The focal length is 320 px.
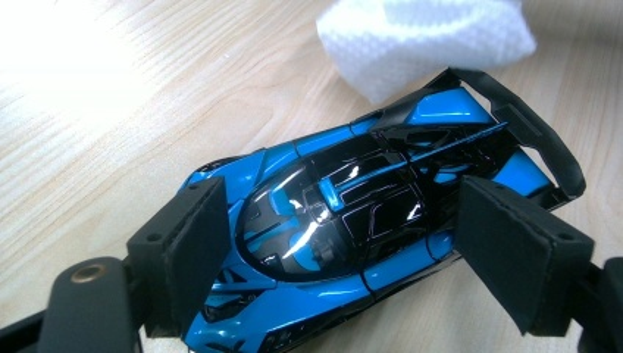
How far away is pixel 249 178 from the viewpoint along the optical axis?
113 mm

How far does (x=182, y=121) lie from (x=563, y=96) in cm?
20.5

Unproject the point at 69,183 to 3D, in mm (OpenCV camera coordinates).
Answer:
(-104, 3, 136)

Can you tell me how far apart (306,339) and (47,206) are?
0.119 m

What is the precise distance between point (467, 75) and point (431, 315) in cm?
9.5

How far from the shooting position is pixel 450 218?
0.104m

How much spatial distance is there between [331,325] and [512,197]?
0.060 meters

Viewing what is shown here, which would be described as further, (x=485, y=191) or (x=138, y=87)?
(x=138, y=87)

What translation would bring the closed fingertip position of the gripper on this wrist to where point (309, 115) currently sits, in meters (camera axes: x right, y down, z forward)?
(-0.011, -0.038, 0.047)

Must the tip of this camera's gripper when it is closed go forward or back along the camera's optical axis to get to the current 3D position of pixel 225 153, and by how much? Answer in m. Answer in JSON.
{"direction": "forward", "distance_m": 0.033}

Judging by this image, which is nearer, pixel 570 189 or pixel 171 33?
pixel 570 189

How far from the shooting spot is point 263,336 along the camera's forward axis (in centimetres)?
8.6

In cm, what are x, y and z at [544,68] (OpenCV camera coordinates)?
(13.8, -6.4, 18.7)

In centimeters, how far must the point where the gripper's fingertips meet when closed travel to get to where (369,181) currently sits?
1.6

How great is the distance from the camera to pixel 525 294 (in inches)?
2.62

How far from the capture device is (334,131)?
12.6cm

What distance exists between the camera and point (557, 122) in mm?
165

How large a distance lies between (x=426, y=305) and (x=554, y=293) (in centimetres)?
5.9

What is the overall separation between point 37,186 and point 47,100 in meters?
0.051

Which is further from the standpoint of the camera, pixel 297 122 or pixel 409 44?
pixel 297 122

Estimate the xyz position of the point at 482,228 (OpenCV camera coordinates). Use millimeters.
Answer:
(43, 13, 80)

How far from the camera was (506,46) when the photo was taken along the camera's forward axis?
0.389 ft

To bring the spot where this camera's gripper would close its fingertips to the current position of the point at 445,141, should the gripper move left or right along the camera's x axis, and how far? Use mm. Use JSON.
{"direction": "right", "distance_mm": 39}

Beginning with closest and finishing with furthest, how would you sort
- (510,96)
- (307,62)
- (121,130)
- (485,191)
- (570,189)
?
(485,191) → (570,189) → (510,96) → (121,130) → (307,62)

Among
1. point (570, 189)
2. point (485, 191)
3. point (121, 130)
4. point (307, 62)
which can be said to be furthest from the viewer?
point (307, 62)

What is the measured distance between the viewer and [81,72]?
0.170 metres

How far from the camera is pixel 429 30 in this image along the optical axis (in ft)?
0.393
